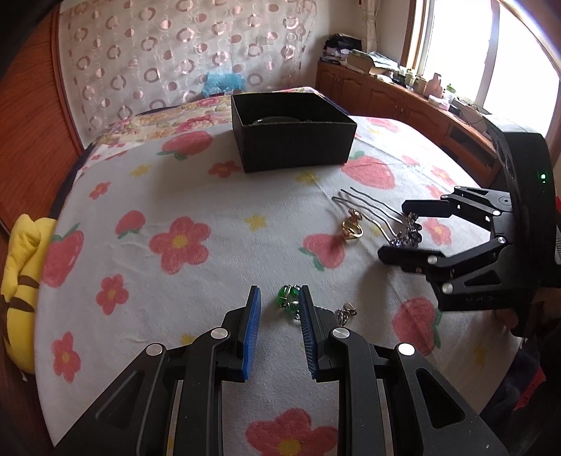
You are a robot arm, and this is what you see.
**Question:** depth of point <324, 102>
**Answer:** Point <324, 102> sits about 25 cm away.

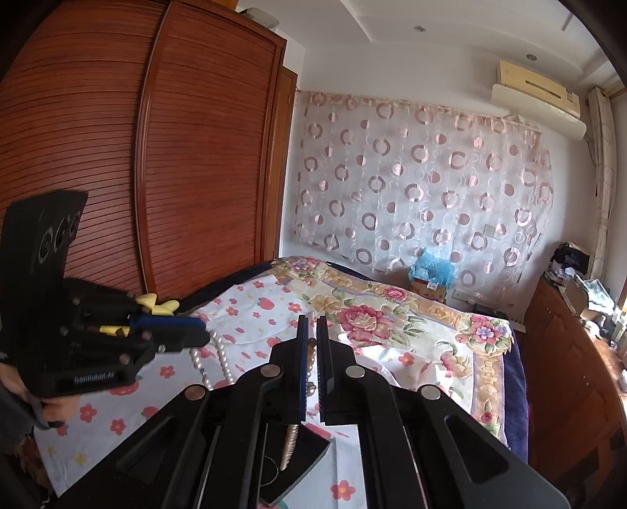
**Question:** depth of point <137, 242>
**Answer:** Point <137, 242> sits about 76 cm away.

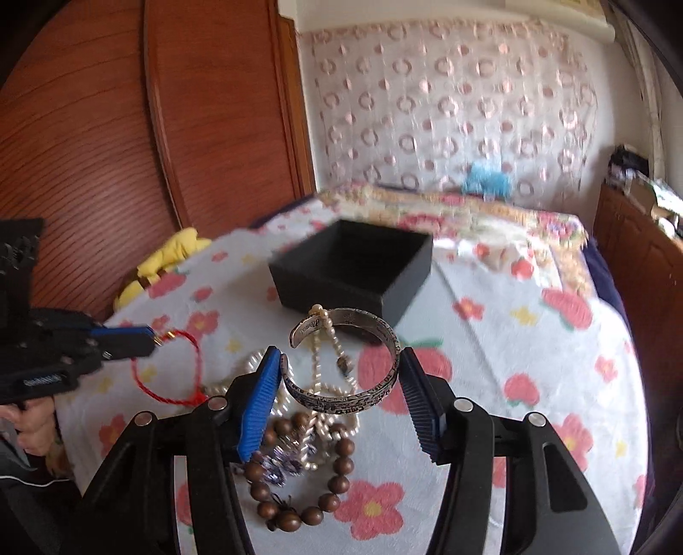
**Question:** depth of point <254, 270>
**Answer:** Point <254, 270> sits about 36 cm away.

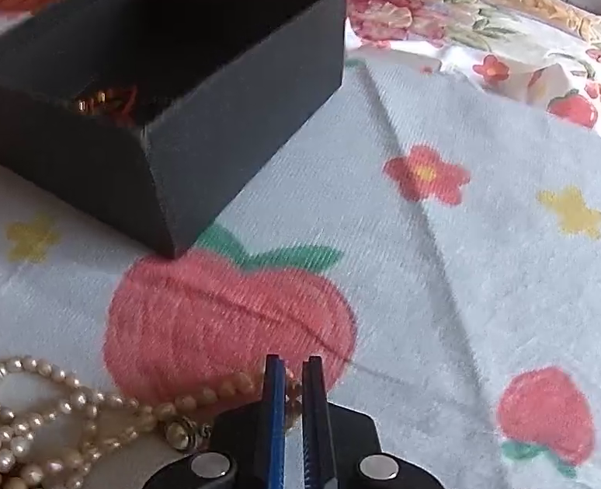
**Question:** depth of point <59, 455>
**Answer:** Point <59, 455> sits about 11 cm away.

